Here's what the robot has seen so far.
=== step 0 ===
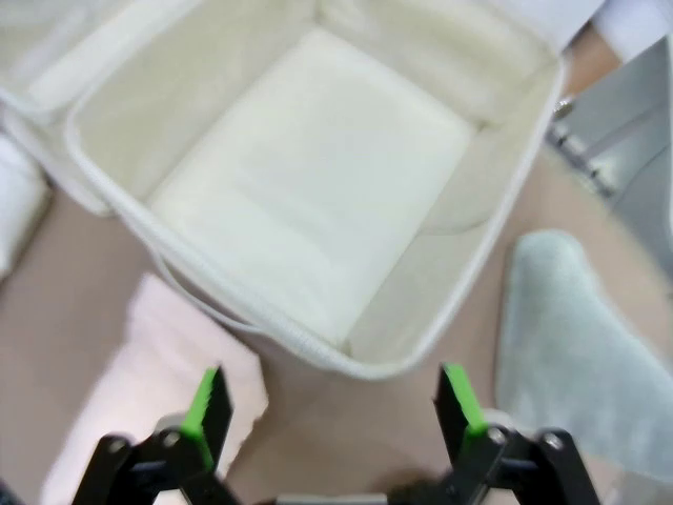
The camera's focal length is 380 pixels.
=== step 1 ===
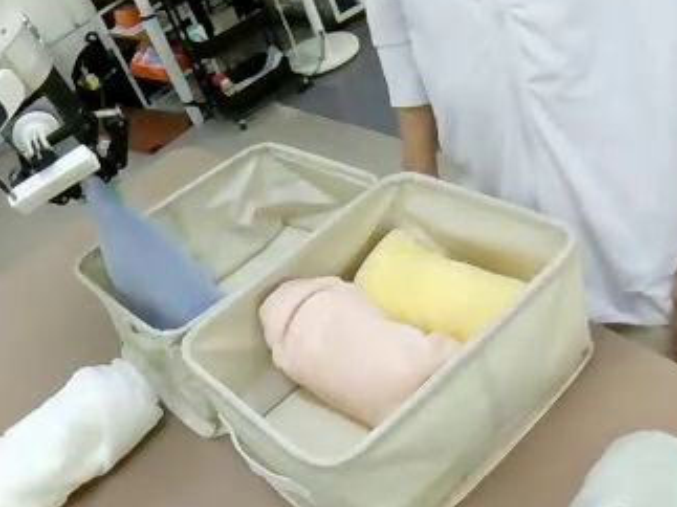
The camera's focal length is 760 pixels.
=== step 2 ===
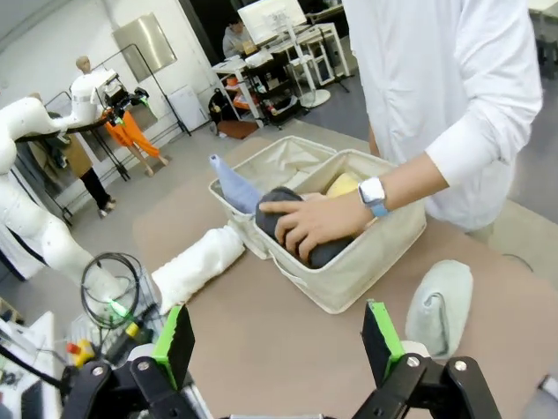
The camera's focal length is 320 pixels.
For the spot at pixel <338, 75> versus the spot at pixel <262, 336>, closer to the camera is the spot at pixel <262, 336>.
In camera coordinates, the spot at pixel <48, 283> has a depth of 294.5 cm.
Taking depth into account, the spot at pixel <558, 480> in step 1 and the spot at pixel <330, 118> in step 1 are 262.4 cm apart.
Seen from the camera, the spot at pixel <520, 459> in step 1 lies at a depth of 59.3 cm.
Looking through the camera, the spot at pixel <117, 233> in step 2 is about 303.1 cm away.
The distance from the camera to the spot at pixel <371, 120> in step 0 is 33.1 cm.
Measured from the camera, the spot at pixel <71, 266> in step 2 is 82.9 cm away.
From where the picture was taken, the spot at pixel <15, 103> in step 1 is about 56.2 cm away.
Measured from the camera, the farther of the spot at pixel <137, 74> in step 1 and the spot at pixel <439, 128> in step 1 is the spot at pixel <137, 74> in step 1.
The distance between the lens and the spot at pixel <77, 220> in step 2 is 384.2 cm.
